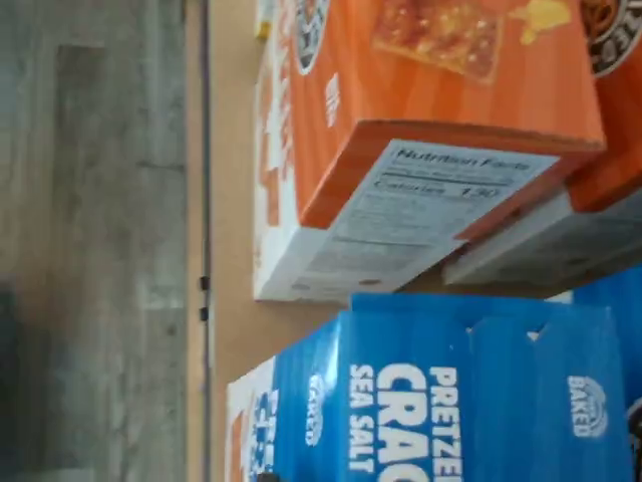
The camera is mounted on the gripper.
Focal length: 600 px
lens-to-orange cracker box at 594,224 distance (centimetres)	26.8
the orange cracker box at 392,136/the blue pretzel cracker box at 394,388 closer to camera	blue pretzel cracker box
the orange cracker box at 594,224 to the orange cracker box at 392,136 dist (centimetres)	15.1
